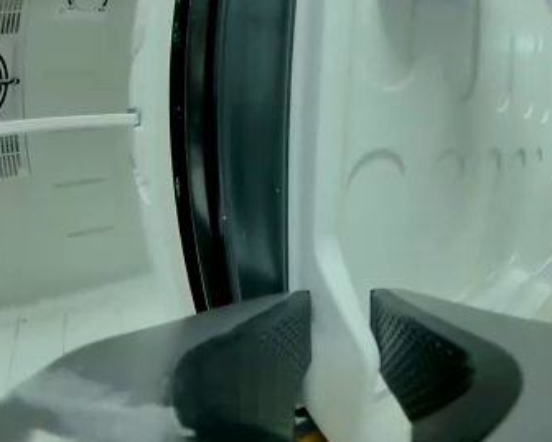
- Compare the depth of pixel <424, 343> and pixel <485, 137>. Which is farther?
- Pixel <485, 137>
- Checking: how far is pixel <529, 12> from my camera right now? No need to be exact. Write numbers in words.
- Nine centimetres
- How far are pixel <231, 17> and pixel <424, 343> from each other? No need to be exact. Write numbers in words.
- Fourteen centimetres
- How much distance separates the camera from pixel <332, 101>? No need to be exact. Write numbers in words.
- Eight centimetres
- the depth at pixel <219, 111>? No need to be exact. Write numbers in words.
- Nine centimetres
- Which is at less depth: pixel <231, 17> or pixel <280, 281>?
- Pixel <231, 17>
